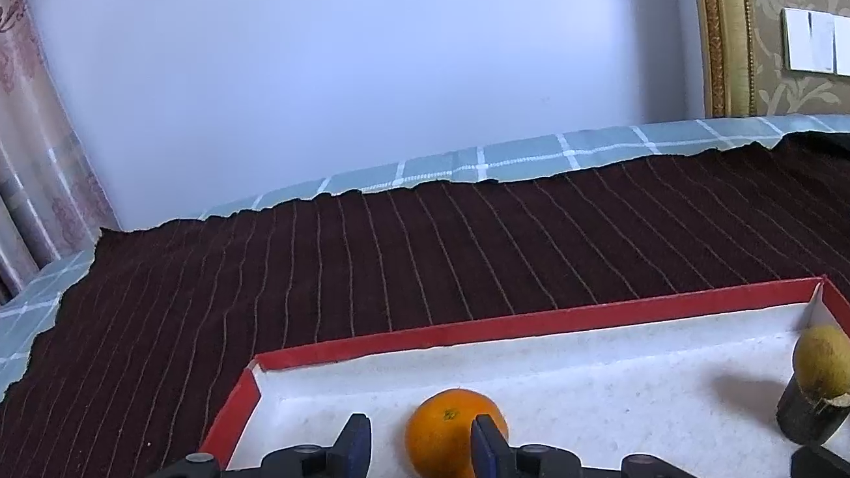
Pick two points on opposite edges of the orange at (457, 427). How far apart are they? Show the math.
True size ~ 4.2 cm
Opposite edges: (423, 477), (481, 394)
Size in pixels = sqrt((481 - 423)**2 + (477 - 394)**2) = 101 px
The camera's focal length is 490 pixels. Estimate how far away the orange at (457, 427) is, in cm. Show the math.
Distance from the camera = focal length * true size / size in pixels = 490 * 4.2 / 101 = 20.4 cm
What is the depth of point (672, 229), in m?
0.313
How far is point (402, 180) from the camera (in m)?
0.494
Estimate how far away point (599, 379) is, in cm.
22.4
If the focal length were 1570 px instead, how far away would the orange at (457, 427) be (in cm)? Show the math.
Distance from the camera = focal length * true size / size in pixels = 1570 * 4.2 / 101 = 65.3 cm
